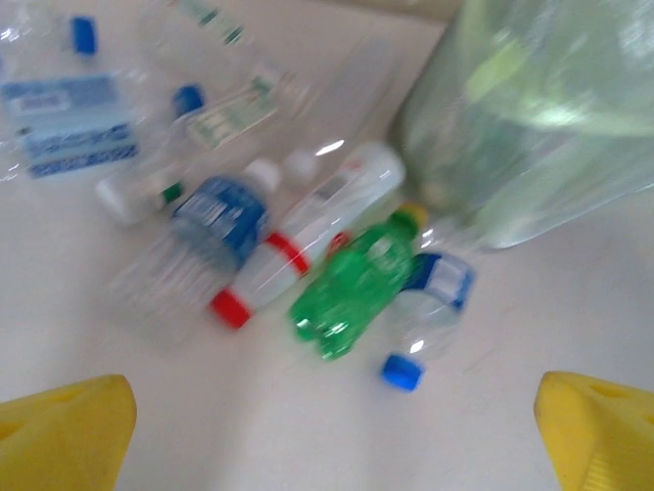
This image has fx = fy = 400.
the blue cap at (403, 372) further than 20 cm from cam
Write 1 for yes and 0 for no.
1

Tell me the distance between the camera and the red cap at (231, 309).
29.4 cm

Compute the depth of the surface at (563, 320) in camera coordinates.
43.6 cm

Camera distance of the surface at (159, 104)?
33.1 cm

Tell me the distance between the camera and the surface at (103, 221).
31.3 cm

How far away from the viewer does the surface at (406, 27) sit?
56.7 cm

